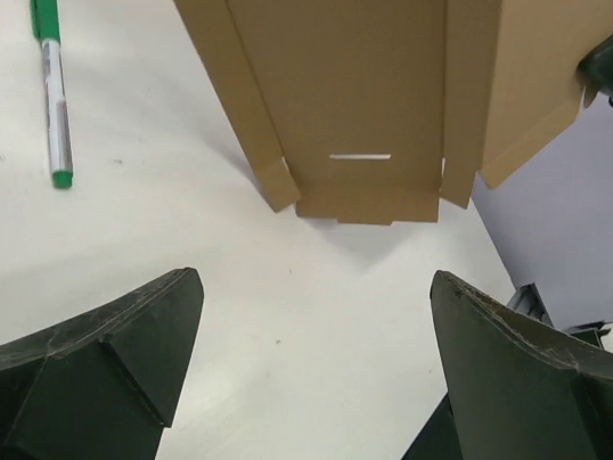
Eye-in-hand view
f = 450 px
Question: Could you estimate how far point column 141, row 22 is from the camera?
Answer: About 36.3 cm

Question: Estimate the camera's range to the paper box at column 346, row 64.
Answer: About 27.5 cm

Question: How far away does point column 76, row 186 sit from the point where this was shot?
Answer: About 27.4 cm

Question: Point column 590, row 305 further away than point column 231, row 322? True or false?
Answer: True

Question: In three-dimensional space, how far apart are the paper box at column 346, row 64 and point column 141, row 22?
Answer: About 19.2 cm

Question: For the log: distance between point column 220, row 296 and point column 590, row 305?
Answer: About 66.2 cm

Question: So how far away from us is point column 307, row 71 in this picture?
Answer: About 28.8 cm

